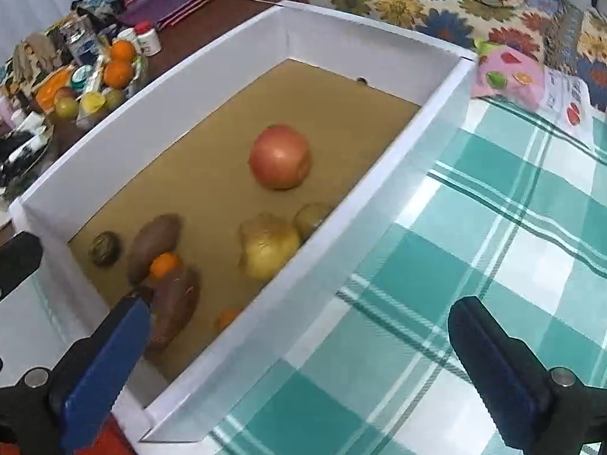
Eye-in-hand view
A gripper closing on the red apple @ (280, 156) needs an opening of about 6.5 cm.
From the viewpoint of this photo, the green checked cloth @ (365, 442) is 24.5 cm away.
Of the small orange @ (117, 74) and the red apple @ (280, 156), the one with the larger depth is the small orange.
